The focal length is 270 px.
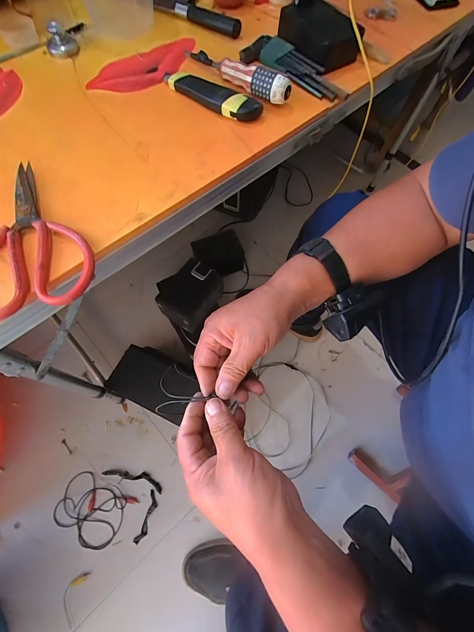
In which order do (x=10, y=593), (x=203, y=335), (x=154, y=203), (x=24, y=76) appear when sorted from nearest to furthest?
(x=203, y=335) → (x=154, y=203) → (x=24, y=76) → (x=10, y=593)

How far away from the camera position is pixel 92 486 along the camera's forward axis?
2.126ft

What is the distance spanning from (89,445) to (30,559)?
24.5 cm

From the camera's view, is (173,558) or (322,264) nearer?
(322,264)

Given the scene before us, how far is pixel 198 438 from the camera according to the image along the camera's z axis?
257 millimetres

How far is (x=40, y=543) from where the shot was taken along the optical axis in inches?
24.01

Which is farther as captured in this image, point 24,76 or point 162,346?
point 162,346

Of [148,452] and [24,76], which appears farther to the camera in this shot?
[148,452]

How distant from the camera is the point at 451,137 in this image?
1.395 metres

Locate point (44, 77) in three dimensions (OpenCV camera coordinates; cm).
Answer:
(-28.5, -35.4, 39.9)

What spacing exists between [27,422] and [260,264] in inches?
31.43

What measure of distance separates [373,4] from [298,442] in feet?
2.964

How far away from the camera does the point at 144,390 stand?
0.634 m

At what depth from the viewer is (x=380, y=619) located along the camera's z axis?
0.179 metres

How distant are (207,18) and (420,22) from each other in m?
0.388

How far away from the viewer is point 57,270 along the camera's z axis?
0.270 m

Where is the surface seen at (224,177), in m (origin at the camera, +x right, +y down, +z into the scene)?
(-0.015, -0.171, 0.331)

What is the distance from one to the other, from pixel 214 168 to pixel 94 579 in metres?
0.845

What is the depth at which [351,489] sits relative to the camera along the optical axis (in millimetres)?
667

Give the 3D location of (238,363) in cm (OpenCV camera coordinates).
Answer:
(0.1, 4.5, 25.8)

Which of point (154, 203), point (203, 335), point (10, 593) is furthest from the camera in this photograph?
point (10, 593)

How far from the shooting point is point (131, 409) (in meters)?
0.722

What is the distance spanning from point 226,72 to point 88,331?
29.17 inches
